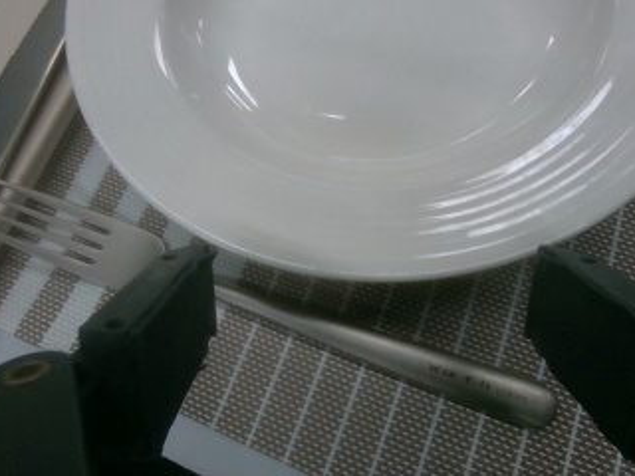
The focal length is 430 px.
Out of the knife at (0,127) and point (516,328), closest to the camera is point (516,328).
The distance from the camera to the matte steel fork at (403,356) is 13.3 centimetres.
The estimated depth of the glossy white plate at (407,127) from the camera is 14.8 centimetres.
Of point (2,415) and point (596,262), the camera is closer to point (2,415).
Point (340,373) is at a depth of 13.7 centimetres.
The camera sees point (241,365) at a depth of 14.2 centimetres.
